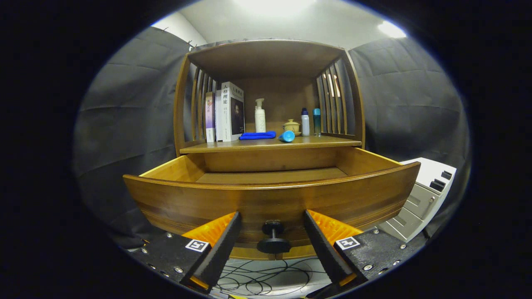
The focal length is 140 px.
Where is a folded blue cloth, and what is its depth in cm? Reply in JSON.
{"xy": [257, 135], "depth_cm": 52.3}
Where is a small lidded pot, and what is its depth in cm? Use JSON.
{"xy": [291, 126], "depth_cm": 54.1}
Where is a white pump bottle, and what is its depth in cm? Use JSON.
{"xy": [260, 116], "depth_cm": 55.2}
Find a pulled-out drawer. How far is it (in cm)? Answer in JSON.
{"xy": [270, 199], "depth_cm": 13.5}
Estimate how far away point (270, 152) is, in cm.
44.6
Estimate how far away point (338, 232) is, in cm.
8.4
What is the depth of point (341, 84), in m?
0.377
